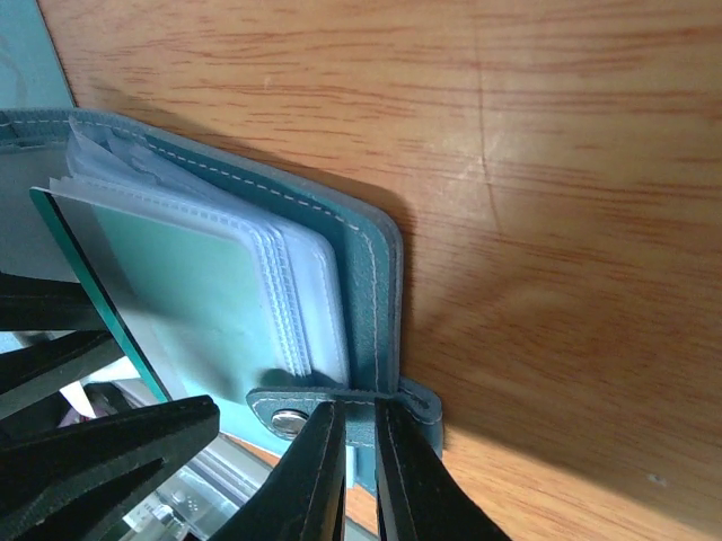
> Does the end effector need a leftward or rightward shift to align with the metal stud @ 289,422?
Left.
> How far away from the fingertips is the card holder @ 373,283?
~40 mm.
